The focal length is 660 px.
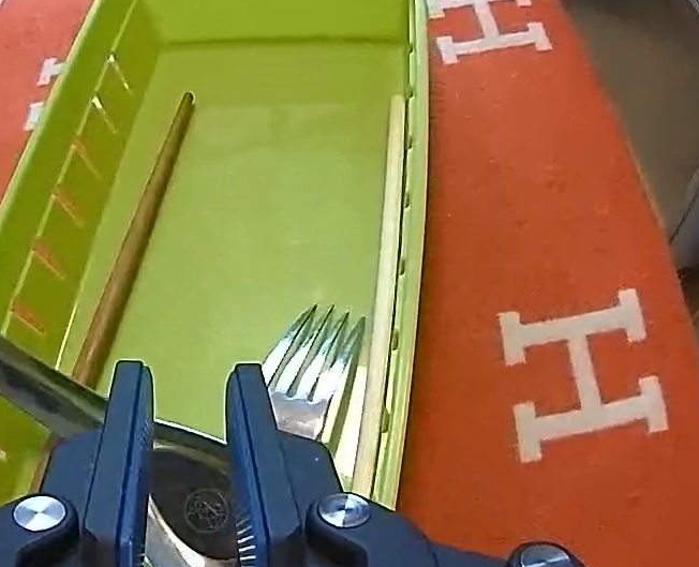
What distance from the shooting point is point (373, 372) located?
0.184 m

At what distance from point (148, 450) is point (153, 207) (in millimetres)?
139

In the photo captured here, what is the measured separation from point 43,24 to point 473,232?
0.232m

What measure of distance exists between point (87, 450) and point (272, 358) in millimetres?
101

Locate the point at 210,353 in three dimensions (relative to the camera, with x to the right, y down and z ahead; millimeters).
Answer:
(-42, 21, 196)

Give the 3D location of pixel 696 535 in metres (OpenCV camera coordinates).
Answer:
(0.102, 0.071, 0.159)

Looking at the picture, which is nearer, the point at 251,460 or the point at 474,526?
the point at 251,460

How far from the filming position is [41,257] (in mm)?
185

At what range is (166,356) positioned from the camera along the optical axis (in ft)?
0.644

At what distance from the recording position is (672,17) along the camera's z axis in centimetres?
66.3

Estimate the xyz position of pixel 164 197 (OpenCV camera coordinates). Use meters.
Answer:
(-0.065, -0.030, 0.224)

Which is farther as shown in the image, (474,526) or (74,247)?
(74,247)

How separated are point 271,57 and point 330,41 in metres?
0.025

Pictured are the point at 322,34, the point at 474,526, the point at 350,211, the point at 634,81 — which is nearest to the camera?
the point at 474,526

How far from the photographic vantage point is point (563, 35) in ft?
0.820

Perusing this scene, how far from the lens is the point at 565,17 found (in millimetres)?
259

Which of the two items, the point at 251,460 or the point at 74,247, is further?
the point at 74,247

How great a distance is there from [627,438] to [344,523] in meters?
0.123

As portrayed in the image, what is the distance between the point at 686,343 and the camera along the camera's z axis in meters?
0.186

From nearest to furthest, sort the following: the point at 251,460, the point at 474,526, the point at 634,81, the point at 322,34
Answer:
the point at 251,460 → the point at 474,526 → the point at 322,34 → the point at 634,81

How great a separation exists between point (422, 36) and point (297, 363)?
0.103 meters

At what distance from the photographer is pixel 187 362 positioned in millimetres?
195

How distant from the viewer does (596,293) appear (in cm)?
19.7
